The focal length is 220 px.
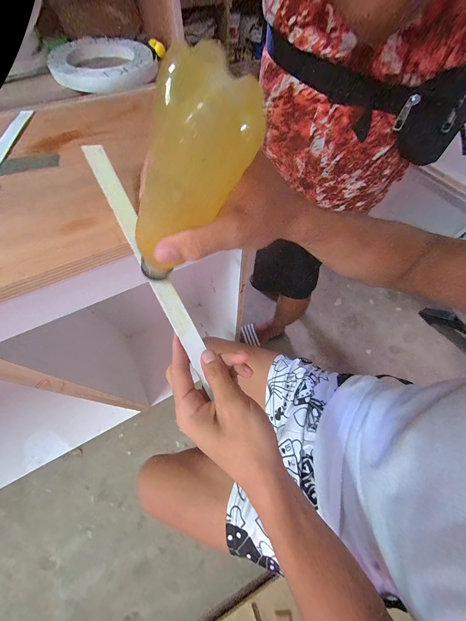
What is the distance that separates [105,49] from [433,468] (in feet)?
3.666

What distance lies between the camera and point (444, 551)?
19.2 cm

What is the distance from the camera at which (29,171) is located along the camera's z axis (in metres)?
0.315

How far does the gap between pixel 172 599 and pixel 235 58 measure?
335.2cm

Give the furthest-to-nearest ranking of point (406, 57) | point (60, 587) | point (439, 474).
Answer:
1. point (60, 587)
2. point (406, 57)
3. point (439, 474)

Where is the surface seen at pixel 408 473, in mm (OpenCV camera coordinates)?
(203, 188, 259)

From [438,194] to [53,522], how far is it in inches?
91.41

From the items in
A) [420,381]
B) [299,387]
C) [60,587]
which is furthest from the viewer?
[420,381]

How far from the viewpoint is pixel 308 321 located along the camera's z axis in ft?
3.886

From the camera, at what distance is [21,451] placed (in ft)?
2.865

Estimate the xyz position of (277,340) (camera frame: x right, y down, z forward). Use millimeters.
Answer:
(219, 149, 1099)

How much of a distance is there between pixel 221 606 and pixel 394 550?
86.2 centimetres

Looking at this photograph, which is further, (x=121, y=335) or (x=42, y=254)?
(x=121, y=335)

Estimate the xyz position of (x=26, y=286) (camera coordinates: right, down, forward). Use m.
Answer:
(-0.215, -0.025, 0.234)

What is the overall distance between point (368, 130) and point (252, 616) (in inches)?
49.70

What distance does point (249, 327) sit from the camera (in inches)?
43.25

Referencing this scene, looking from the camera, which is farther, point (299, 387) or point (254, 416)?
point (299, 387)

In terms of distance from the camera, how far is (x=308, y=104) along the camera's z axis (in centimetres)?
34.5

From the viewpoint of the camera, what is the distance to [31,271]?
23.5cm

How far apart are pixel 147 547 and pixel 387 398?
3.179ft

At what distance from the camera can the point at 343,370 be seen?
3.538 feet

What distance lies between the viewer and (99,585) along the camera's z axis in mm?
735

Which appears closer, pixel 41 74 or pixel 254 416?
pixel 254 416
